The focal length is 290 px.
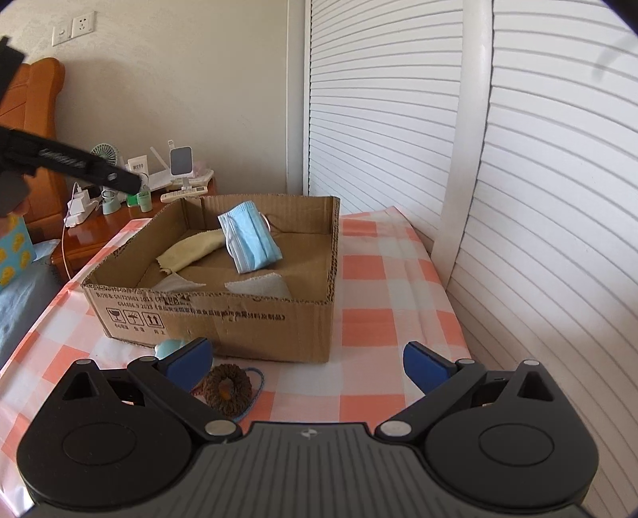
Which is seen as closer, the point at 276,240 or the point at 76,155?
the point at 76,155

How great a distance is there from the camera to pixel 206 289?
1.074ft

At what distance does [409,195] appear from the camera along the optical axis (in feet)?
1.704

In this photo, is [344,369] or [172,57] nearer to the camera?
[344,369]

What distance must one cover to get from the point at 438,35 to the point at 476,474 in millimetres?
522

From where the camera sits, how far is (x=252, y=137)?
3.184 feet

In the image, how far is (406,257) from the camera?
414 mm

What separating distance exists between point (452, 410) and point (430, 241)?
46.7 centimetres

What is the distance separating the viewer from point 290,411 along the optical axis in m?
0.228

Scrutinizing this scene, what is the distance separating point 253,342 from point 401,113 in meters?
0.477

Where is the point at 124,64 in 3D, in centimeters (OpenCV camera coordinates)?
(-61.0, -69.2, 65.3)

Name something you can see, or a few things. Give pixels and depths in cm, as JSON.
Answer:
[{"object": "cardboard box", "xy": [255, 319], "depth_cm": 23.5}]

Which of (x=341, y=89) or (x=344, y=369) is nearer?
(x=344, y=369)

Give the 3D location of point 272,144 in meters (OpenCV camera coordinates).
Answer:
(-0.129, -0.470, 1.008)

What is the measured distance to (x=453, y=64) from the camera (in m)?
0.318

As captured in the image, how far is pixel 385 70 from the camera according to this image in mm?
475

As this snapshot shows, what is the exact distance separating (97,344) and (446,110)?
573mm

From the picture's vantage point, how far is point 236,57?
78.4 cm
